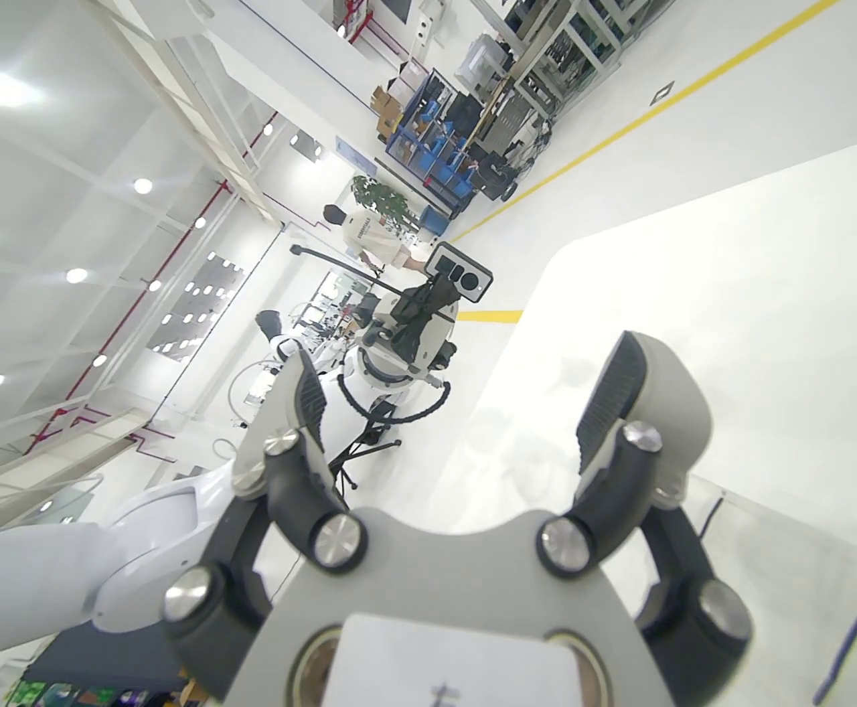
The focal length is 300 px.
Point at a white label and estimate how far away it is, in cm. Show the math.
Location: (388, 661)
Endpoints: (334, 660), (575, 660)
Apparent size = 575 - 334 = 241 px
Actual size ≈ 3.6 cm
Distance from the camera = focal length × actual size / apparent size = 300 × 3.6 / 241 = 4.5 cm
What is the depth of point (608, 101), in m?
2.57
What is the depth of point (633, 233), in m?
0.47
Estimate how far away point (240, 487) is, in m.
0.07
